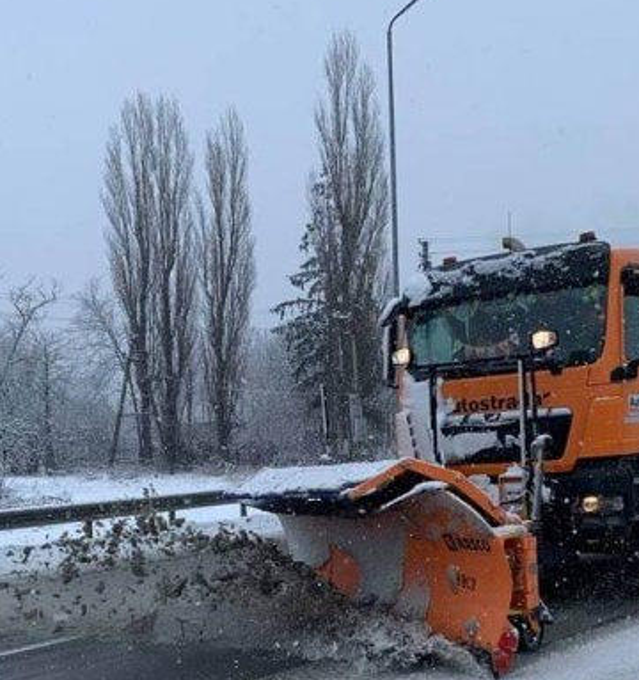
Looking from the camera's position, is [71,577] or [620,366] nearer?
[620,366]

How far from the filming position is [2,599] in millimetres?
9969

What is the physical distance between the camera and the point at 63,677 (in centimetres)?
699

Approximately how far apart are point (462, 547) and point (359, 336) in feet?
90.1

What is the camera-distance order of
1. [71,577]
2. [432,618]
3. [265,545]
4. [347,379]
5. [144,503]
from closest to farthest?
1. [432,618]
2. [265,545]
3. [71,577]
4. [144,503]
5. [347,379]

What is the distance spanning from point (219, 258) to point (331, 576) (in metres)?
31.3

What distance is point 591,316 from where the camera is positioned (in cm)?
835

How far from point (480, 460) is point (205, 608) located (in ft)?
8.40

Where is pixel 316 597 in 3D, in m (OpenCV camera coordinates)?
(-0.02, 1.86, 7.55)

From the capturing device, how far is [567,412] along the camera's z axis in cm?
819

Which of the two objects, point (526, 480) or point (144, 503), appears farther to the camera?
point (144, 503)

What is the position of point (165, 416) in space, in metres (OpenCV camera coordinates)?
(-5.66, 2.81, 38.73)

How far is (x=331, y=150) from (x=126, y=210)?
26.4 ft

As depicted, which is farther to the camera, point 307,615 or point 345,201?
point 345,201

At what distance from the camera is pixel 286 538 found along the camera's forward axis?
8.03 meters

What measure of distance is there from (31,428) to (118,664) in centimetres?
2509

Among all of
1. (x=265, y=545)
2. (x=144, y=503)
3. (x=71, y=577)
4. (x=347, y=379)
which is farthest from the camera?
(x=347, y=379)

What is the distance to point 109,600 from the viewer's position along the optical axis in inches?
367

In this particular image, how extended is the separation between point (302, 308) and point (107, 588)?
97.8 feet

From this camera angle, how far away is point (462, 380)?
28.6ft

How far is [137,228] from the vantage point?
3817cm

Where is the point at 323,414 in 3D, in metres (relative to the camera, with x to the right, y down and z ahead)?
(0.03, 0.60, 8.53)

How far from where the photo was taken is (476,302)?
9.02 meters
